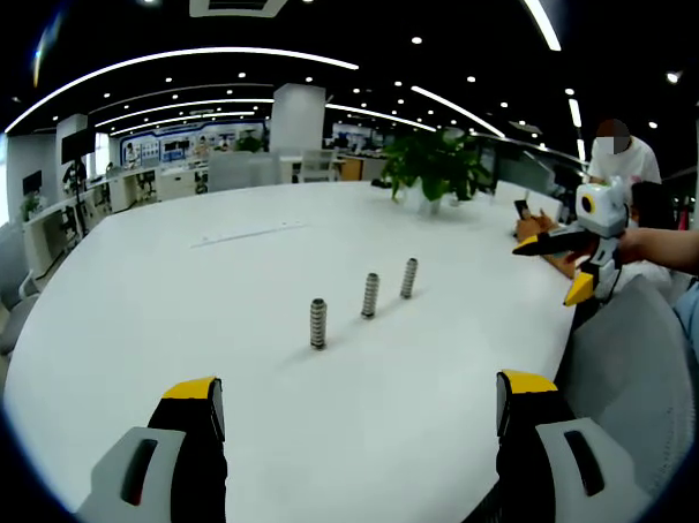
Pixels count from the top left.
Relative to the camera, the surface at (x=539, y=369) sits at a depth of 0.21 m.
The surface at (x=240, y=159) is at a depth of 1.25 m.
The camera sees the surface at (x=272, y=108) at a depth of 5.08 m.
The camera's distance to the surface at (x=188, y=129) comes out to 4.80 m.
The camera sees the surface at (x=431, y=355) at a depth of 0.24 m.
